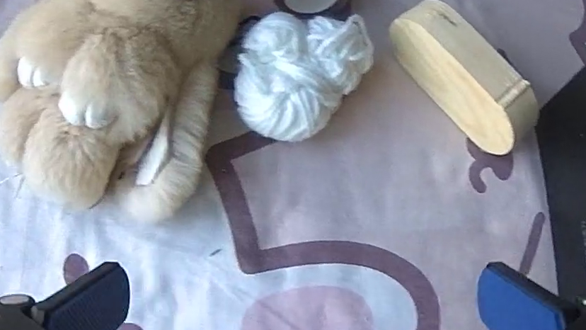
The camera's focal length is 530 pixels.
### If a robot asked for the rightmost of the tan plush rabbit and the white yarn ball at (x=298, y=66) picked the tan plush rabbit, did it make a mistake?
Yes

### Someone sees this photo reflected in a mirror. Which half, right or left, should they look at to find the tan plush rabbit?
Right

